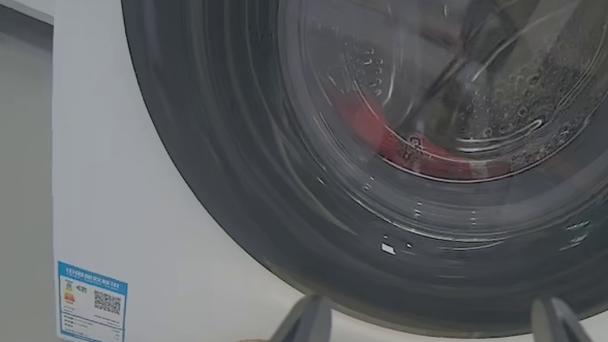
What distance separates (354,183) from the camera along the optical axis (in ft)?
1.404

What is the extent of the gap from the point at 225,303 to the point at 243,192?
6.00 inches

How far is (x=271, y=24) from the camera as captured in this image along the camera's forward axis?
0.383 m

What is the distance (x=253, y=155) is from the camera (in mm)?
396

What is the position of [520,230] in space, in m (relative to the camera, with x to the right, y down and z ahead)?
(0.182, 0.051, 0.399)

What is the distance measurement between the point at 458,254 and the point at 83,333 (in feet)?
1.302

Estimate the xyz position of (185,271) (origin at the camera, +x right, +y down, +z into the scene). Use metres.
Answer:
(-0.104, 0.094, 0.495)

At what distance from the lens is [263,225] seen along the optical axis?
41.0 cm

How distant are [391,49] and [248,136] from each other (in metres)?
0.129

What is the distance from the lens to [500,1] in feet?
1.198

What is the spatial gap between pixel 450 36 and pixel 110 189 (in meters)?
0.304

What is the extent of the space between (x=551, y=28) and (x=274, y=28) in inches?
8.07

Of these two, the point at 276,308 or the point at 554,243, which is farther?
the point at 276,308

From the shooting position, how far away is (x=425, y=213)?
0.430 m

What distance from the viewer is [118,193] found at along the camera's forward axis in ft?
1.536

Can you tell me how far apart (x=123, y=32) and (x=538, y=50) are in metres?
0.300

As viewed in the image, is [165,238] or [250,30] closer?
[250,30]

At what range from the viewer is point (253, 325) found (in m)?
0.513

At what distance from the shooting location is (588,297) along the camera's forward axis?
0.366 metres

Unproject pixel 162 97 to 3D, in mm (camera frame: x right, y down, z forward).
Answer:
(-91, -47, 382)

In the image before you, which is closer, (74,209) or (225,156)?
(225,156)
